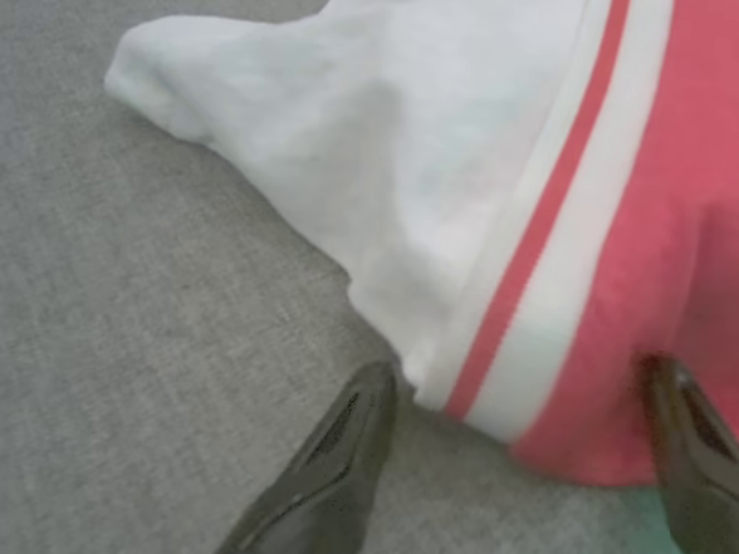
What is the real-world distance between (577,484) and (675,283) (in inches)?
1.49

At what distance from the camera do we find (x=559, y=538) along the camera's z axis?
0.093m

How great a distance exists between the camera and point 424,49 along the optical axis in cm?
12.2

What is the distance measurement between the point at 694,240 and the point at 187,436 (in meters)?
0.092

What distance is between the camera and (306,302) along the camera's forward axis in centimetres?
13.1

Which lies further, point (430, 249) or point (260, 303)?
point (260, 303)

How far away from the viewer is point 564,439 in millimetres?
93

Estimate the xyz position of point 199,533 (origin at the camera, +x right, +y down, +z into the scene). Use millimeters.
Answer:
(-26, 40, 102)

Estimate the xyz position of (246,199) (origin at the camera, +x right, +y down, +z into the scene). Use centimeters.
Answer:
(-2.7, -1.7, 15.4)

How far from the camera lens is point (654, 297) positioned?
3.58 inches

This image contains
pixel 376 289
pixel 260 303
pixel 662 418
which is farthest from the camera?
pixel 260 303

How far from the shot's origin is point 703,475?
71mm

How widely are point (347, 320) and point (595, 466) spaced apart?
56mm

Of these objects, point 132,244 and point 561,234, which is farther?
point 132,244

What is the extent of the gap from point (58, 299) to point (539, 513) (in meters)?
0.103

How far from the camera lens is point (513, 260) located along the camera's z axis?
93 millimetres

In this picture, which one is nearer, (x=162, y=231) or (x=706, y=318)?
(x=706, y=318)

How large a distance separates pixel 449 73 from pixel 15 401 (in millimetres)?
98

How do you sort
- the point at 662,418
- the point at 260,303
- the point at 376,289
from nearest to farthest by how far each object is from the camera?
the point at 662,418 → the point at 376,289 → the point at 260,303

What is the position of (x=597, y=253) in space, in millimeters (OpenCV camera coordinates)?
(35, -4, 93)

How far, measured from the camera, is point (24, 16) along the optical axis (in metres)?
0.219

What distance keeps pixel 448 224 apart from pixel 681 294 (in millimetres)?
40

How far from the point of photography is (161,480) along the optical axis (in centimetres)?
10.9
